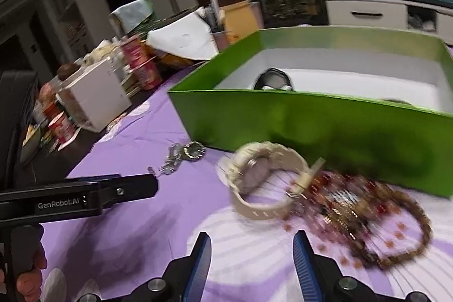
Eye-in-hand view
the cream watch breadth: 6 cm.
depth to the cream watch: 19 cm.
d(the box at pixel column 419, row 144, the cream watch at pixel column 253, row 162): 12 cm.
